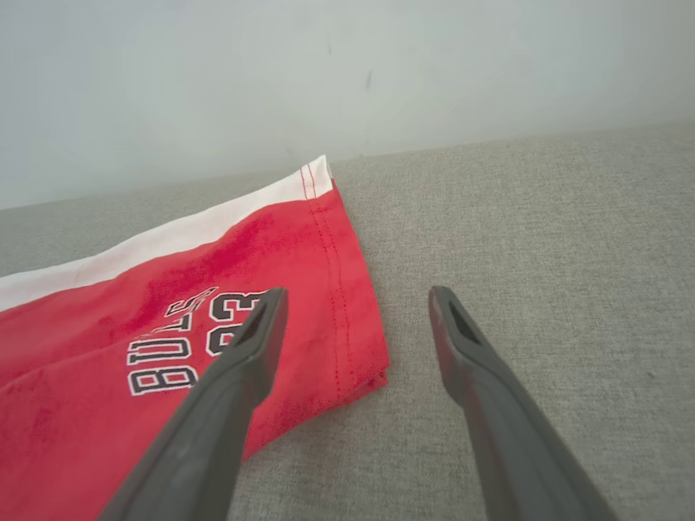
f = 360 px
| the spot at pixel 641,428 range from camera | 109mm |
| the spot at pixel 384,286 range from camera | 161mm |
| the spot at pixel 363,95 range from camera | 356mm |
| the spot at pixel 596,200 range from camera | 177mm |
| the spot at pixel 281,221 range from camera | 200mm |
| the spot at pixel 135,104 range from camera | 393mm |
